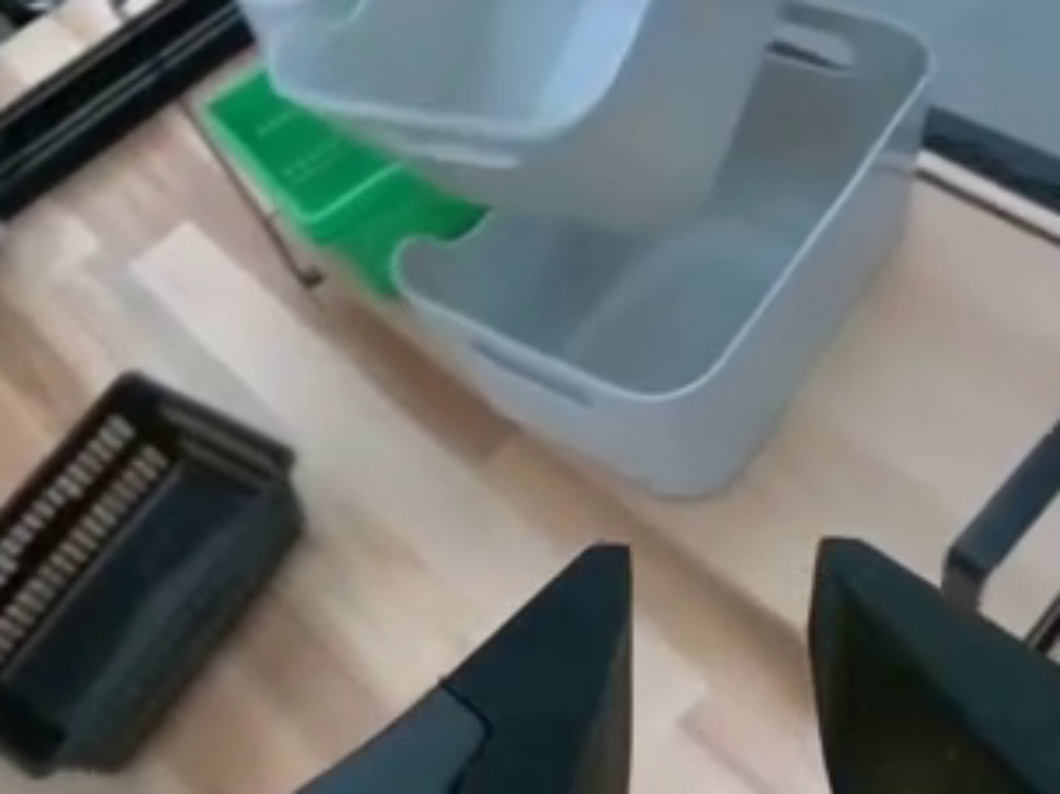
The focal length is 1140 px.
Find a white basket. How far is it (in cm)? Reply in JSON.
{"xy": [641, 341], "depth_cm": 48.7}
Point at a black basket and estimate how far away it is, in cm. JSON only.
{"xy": [57, 634], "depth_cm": 51.5}
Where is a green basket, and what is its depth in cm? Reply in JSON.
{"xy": [369, 194], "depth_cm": 48.2}
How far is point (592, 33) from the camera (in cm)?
42.4
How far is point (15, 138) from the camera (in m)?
0.727
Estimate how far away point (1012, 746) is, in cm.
6.6
